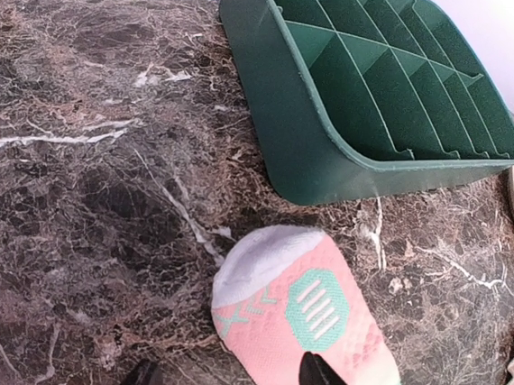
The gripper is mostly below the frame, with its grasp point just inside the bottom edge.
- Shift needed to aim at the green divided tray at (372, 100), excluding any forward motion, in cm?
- Right: 9.2 cm and up: 7.6 cm
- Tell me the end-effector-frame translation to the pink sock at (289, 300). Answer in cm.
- Right: 3.6 cm, down: 3.8 cm and forward: 7.7 cm
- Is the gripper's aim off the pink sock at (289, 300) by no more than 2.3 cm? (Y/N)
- N
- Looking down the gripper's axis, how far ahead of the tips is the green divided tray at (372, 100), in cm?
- 12.3 cm
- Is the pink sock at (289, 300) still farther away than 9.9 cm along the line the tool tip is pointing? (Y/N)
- N
